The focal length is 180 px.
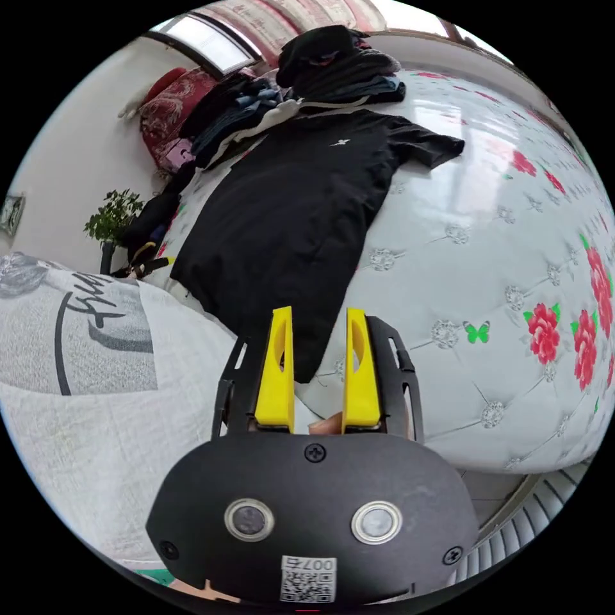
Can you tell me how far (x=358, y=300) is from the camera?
276 millimetres

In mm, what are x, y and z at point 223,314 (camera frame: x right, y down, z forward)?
(-190, -4, 376)

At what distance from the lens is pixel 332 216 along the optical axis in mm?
311

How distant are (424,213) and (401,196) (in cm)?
6.0

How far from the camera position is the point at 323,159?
0.363 meters

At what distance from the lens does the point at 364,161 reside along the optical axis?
306 millimetres

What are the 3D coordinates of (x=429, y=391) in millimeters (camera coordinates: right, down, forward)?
(168, 104, 205)

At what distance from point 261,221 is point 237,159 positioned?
62.2 cm

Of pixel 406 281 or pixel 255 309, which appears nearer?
pixel 406 281

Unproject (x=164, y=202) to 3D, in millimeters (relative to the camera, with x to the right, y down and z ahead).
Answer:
(-835, -660, 721)

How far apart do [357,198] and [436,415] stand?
0.386 m

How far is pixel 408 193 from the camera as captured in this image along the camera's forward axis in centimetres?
27.3

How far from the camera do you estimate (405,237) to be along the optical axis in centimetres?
26.2

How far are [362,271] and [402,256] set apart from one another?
0.232 feet

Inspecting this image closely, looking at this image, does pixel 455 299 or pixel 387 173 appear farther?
pixel 387 173

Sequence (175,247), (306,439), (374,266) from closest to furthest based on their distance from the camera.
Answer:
(306,439)
(374,266)
(175,247)

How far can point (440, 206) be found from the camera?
24.2 centimetres

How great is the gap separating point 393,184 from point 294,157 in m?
0.320

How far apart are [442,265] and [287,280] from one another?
266 mm

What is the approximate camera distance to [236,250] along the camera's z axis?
38.4 centimetres

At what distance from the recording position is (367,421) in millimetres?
58

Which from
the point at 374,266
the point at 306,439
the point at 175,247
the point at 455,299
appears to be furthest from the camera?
the point at 175,247

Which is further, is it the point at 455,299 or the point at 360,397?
the point at 455,299
